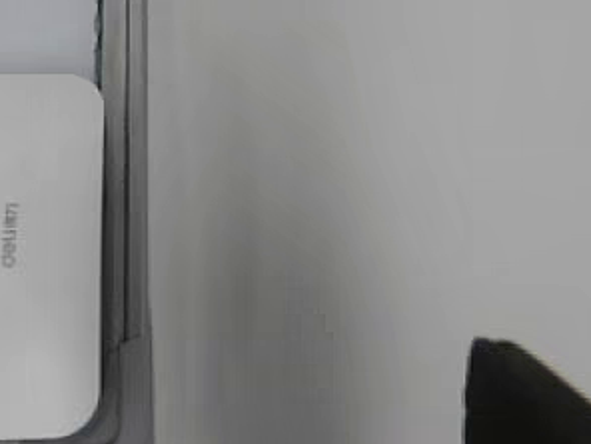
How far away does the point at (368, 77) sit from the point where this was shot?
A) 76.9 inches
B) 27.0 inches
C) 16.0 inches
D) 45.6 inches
C) 16.0 inches
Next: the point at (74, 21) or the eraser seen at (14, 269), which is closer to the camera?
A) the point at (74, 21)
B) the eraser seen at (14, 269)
B) the eraser seen at (14, 269)
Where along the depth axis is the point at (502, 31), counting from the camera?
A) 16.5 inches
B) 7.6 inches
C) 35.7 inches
A) 16.5 inches
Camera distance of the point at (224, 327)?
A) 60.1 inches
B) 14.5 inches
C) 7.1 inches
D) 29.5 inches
B) 14.5 inches
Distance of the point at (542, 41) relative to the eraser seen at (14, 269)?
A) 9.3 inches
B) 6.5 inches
A) 9.3 inches
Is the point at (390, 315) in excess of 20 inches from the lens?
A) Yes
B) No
B) No
